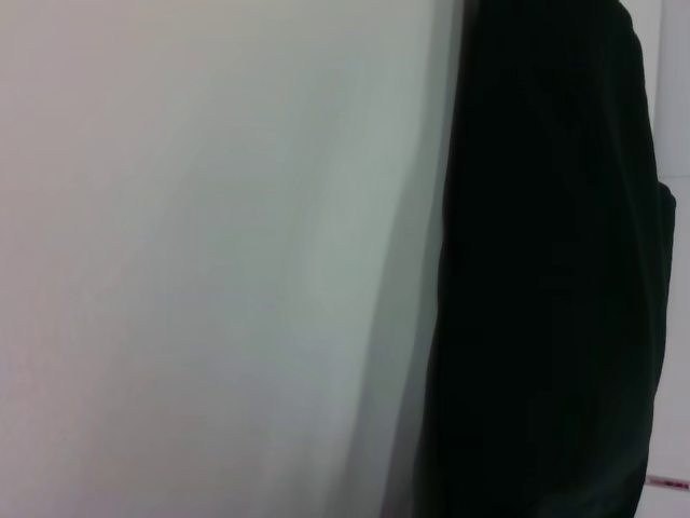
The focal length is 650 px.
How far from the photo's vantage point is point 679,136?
0.86 m

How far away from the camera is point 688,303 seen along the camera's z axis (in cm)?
78.7

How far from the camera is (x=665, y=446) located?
0.74 m

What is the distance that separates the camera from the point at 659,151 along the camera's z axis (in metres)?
0.87

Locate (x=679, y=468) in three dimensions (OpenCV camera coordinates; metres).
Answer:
(0.377, 0.227, 0.730)

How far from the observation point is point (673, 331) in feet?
2.57

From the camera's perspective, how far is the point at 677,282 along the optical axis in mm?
802

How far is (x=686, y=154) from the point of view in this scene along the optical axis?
33.48 inches

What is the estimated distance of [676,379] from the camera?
764 mm

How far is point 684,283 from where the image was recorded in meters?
0.80
